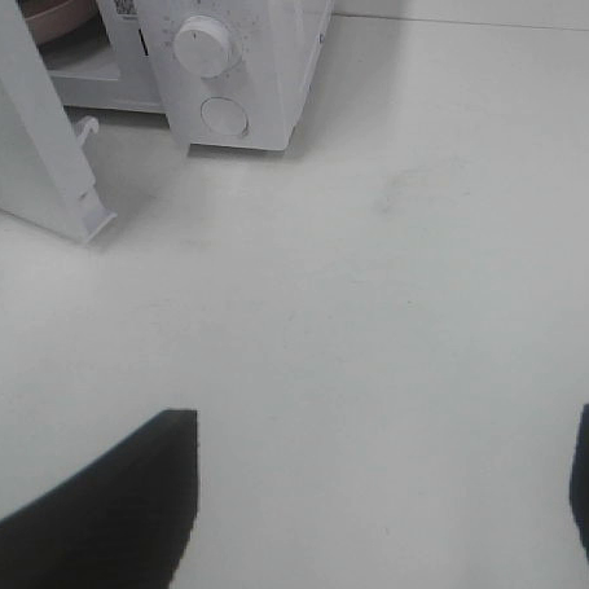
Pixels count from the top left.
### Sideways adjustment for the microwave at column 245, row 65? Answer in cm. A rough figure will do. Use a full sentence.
Relative to the jaws, the side-to-side position of the microwave at column 245, row 65 is 9 centimetres to the left.

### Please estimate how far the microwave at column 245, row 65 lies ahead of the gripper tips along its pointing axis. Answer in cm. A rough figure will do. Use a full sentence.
In the gripper's forward direction, the gap from the tips to the microwave at column 245, row 65 measures 39 centimetres.

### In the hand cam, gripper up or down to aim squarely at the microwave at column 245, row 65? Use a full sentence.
The gripper, to aim squarely at the microwave at column 245, row 65, must move in the image up.

